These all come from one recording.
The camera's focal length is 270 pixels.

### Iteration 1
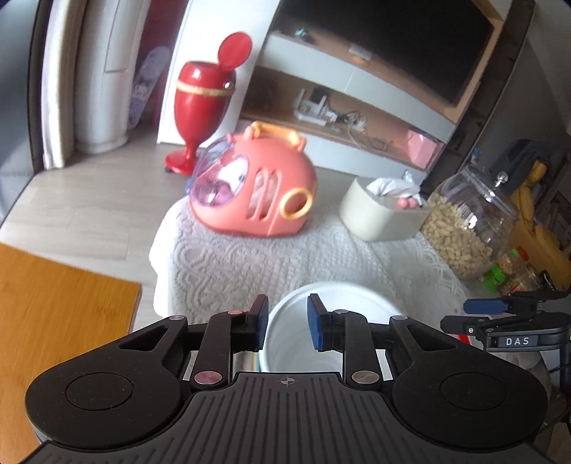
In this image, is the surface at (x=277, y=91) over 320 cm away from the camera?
No

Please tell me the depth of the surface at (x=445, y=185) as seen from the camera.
61.2 cm

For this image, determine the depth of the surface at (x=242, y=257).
41.9 cm

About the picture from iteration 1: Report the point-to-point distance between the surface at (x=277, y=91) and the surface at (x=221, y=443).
187.4 cm


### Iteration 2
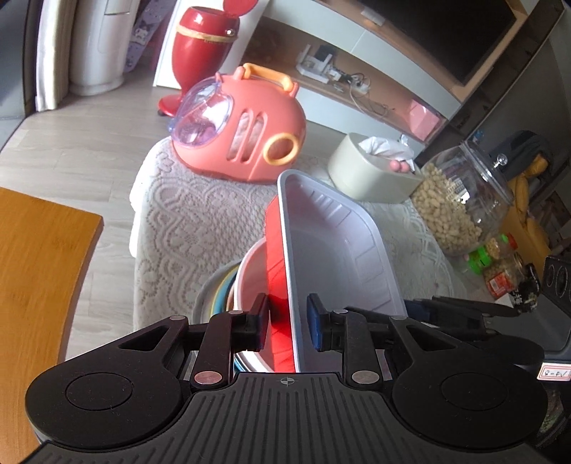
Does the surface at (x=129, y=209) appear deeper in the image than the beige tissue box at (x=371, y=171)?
Yes

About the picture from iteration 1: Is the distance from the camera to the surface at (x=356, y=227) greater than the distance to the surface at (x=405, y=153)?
No


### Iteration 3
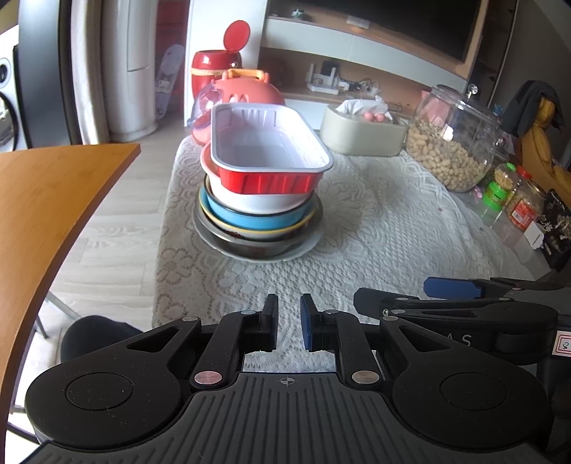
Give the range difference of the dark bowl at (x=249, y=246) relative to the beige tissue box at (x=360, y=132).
-29.9 cm

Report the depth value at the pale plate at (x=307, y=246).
33.1 cm

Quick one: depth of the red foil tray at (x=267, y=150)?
32.2 cm

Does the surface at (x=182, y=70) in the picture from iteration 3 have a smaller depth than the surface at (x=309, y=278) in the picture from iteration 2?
No

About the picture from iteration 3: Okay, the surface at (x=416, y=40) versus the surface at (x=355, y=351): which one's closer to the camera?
The surface at (x=355, y=351)

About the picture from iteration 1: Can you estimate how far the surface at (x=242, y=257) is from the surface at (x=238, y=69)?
121.9 cm

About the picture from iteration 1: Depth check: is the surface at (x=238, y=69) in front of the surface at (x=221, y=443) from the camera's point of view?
No

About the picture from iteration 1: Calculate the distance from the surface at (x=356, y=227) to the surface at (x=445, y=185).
30.2 cm

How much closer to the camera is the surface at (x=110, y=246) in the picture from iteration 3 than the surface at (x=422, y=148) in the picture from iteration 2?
125.1 cm

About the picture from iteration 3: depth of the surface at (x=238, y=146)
31.5 cm

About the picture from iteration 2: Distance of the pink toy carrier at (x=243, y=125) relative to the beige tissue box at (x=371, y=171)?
27.1 cm

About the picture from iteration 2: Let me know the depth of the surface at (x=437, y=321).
19.0 cm

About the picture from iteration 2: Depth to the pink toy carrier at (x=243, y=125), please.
34.4 cm

